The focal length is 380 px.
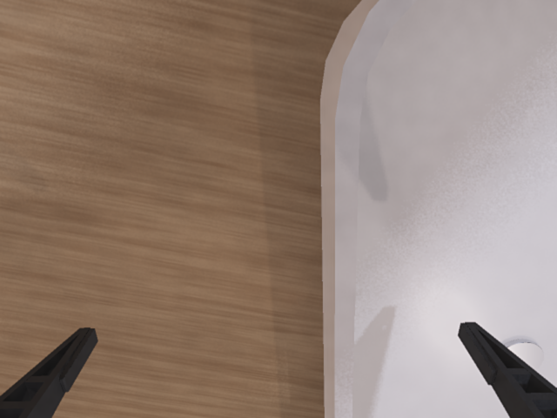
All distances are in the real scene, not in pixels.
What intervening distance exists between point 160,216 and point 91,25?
0.061m

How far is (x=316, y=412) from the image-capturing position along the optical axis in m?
0.170

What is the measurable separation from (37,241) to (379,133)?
4.85 inches

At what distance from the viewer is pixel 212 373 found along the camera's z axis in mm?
161

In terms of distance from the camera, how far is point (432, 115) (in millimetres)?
116

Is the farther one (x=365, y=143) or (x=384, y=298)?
(x=384, y=298)

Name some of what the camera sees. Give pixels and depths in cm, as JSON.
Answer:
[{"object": "coin", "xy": [527, 352], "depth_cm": 15.0}]

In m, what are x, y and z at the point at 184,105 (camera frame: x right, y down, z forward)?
(-0.029, -0.032, 0.118)

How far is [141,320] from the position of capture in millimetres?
150

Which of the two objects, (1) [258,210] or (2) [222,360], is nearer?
(1) [258,210]

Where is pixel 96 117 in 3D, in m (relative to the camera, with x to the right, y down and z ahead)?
(-0.057, -0.029, 0.119)

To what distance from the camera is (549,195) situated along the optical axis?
12.7 centimetres

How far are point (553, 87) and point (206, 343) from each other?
0.148m

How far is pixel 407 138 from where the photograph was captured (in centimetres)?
11.9

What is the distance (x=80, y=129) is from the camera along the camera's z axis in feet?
0.396

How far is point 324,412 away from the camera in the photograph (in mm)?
170
